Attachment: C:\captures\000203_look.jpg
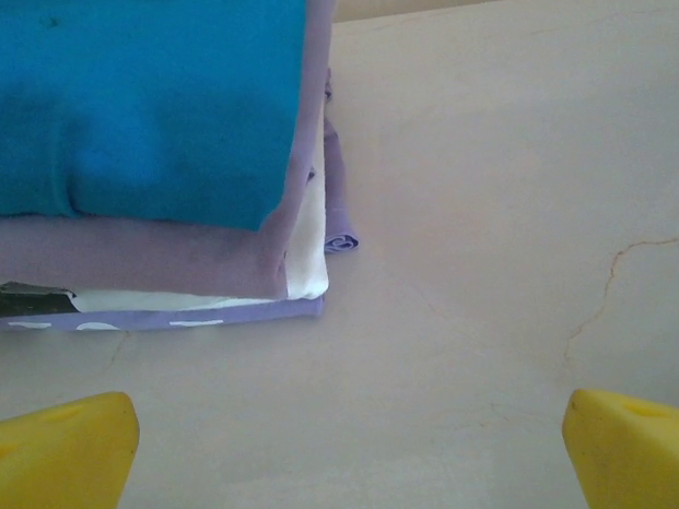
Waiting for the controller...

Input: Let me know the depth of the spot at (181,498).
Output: 14.1 centimeters.
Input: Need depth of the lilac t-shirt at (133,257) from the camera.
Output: 13.7 centimeters.
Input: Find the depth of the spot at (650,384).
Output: 15.0 centimeters.
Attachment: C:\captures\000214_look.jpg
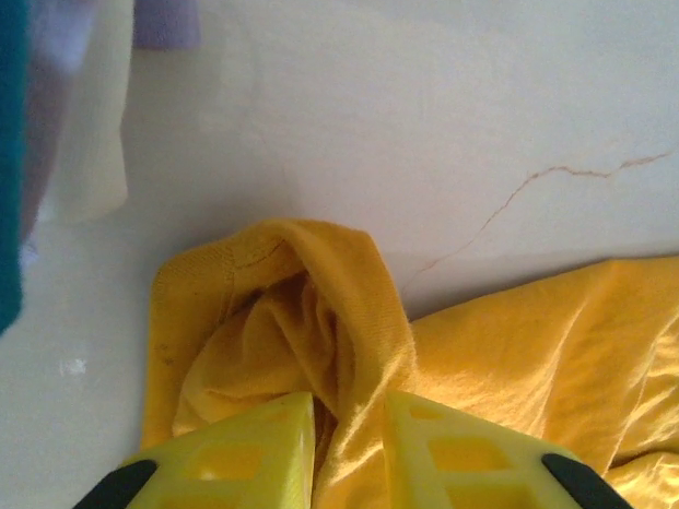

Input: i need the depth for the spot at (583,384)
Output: 19.2 centimeters.
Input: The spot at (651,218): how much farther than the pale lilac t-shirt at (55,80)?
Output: 12.1 centimeters.
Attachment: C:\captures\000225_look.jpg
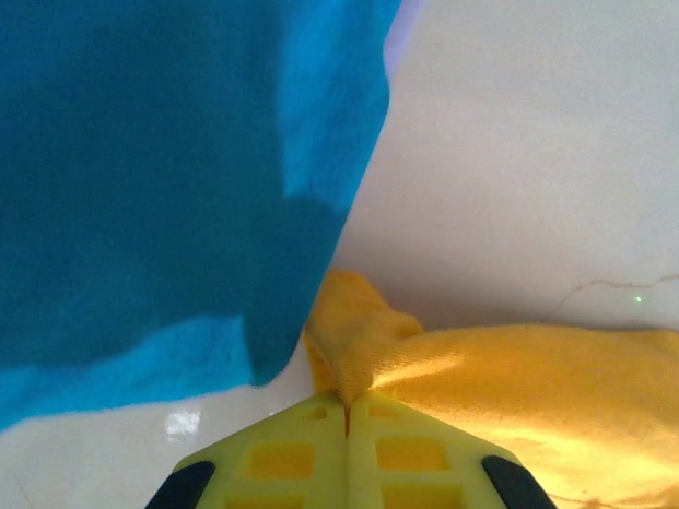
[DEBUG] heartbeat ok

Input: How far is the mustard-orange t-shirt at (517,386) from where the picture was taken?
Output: 16.5 centimeters.
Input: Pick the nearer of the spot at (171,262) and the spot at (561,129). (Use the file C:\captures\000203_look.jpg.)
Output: The spot at (171,262).
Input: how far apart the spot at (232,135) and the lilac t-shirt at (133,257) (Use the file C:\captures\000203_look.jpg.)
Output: 5.2 centimeters.
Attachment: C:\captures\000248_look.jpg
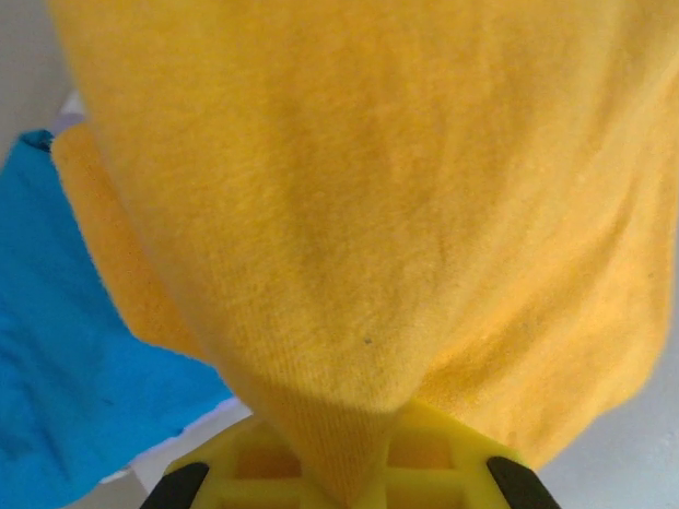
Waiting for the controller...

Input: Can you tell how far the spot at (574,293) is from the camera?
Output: 19.4 centimeters.
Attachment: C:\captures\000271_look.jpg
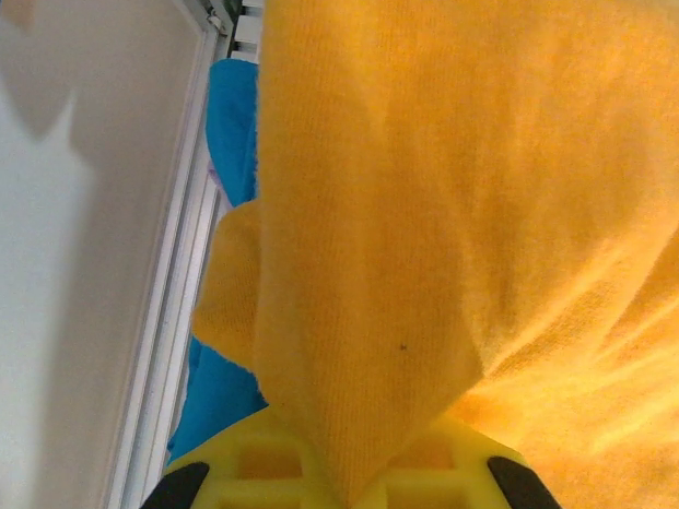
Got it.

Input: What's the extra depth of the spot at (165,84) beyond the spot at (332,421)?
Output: 25.6 centimeters.
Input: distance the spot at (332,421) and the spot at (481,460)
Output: 2.3 centimeters.
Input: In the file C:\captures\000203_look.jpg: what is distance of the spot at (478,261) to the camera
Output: 19.3 centimeters.
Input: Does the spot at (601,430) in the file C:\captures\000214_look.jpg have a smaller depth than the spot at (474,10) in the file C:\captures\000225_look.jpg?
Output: No.
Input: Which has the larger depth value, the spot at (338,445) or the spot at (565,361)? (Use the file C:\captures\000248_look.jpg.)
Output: The spot at (565,361).
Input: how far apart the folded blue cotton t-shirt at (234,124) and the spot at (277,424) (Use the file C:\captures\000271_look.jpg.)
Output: 13.0 centimeters.
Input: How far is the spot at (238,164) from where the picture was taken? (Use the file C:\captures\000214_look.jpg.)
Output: 11.3 centimeters.
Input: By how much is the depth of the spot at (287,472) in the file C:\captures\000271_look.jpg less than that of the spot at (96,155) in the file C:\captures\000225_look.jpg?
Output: 6.9 centimeters.
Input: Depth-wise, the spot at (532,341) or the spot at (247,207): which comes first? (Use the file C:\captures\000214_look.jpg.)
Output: The spot at (247,207).
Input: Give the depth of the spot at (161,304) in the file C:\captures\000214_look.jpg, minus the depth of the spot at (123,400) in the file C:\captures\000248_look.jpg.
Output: -15.4 centimeters.
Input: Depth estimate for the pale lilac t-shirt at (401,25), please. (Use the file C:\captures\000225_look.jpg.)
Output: 15.6 centimeters.
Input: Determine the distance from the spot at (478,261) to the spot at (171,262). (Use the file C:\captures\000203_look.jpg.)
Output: 12.9 centimeters.
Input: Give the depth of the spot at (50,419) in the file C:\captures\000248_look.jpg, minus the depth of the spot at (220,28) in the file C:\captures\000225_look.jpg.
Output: 13.9 centimeters.
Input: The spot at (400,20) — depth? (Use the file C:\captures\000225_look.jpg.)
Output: 15.5 centimeters.
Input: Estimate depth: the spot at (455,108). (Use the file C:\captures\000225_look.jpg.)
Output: 16.7 centimeters.
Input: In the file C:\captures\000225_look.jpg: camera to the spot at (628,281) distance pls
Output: 20.1 centimeters.
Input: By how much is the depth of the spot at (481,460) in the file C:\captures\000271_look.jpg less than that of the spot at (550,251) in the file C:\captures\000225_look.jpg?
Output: 12.7 centimeters.
